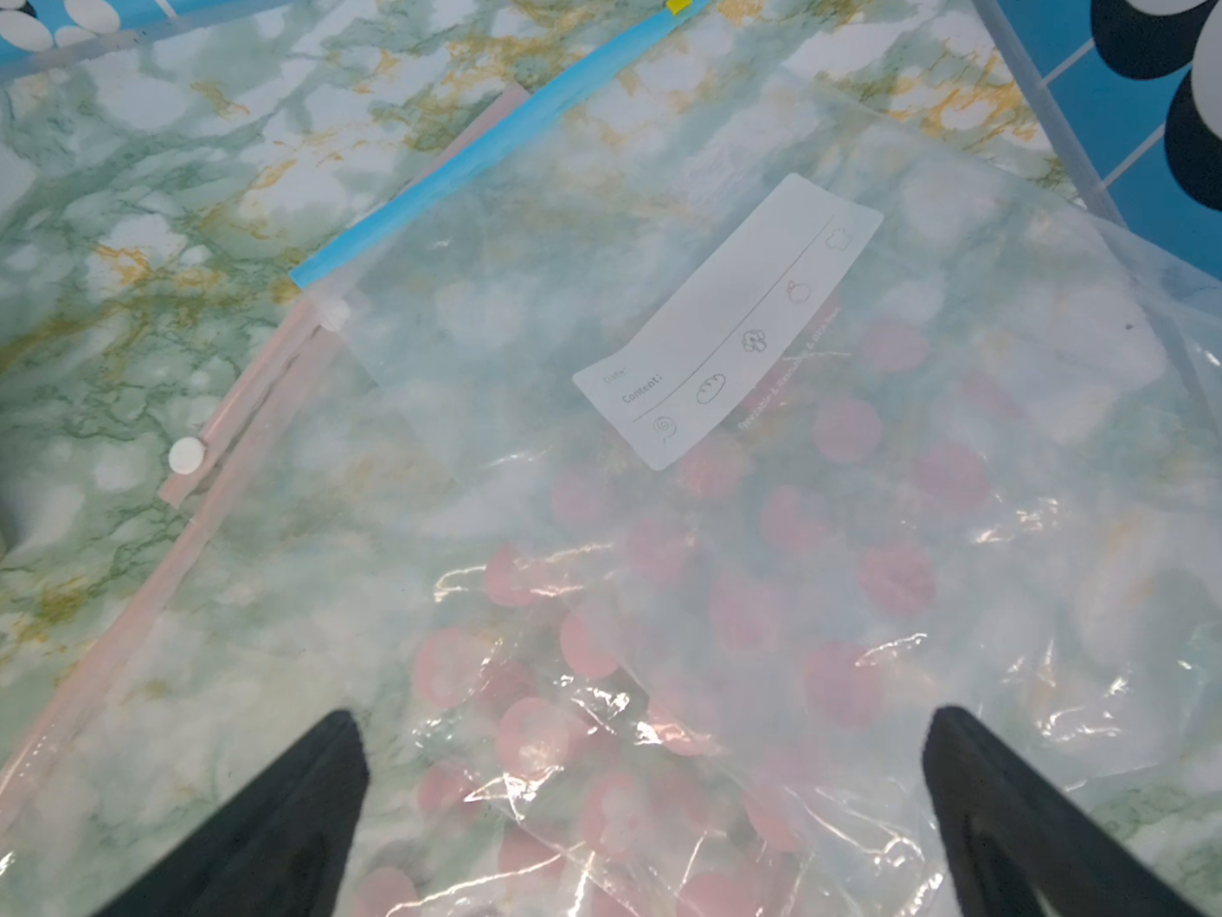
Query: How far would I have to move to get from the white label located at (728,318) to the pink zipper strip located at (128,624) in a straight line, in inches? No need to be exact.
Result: Between the white label and the pink zipper strip located at (128,624), the distance is 12 inches.
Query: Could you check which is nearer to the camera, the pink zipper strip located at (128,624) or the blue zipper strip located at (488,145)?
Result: Between the pink zipper strip located at (128,624) and the blue zipper strip located at (488,145), the lens is nearest to the pink zipper strip.
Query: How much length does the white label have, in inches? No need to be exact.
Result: The object referred to as the white label is roughly 7 inches long.
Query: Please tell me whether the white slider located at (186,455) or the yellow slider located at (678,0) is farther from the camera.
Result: As for the white slider located at (186,455) and the yellow slider located at (678,0), the farther away is the yellow slider.
